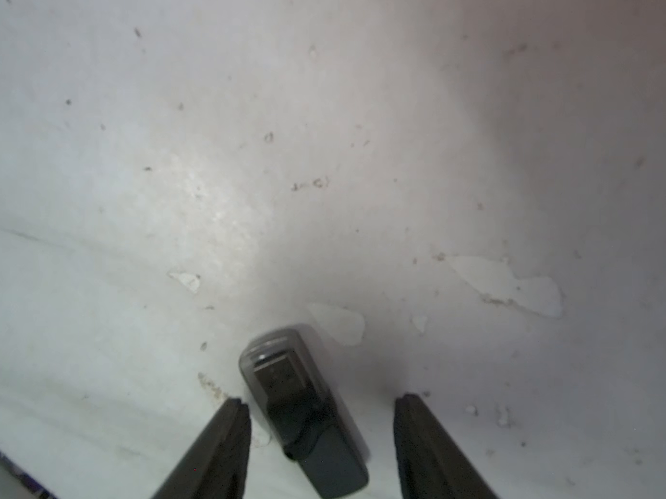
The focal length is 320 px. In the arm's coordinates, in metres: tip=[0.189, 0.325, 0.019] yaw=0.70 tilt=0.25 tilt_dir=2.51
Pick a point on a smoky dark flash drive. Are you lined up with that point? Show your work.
Smoky dark flash drive: pixel (294, 397)
Going straight down, the gripper lands at: (321, 415)
Offset right in the picture ≈ -0.008 m
Offset up in the picture ≈ 0.007 m
Picture right, in the arm's axes = (cos(yaw), sin(yaw)) = (cos(0.70), sin(0.70)) = (0.765, 0.644)
Picture up, in the arm's axes = (-sin(yaw), cos(yaw)) = (-0.644, 0.765)
Move = offset right × picture right + offset up × picture up = -0.008 × (0.765, 0.644) + 0.007 × (-0.644, 0.765) = (-0.011, 0.000) m
Goal = tip + move = (0.189, 0.325) + (-0.011, 0.000) = (0.178, 0.325) m
Distance to move = √((-0.011)² + 0.000²) = 0.011 m
Lined up (within 0.02 m)? 0.011 < 0.02, so yes
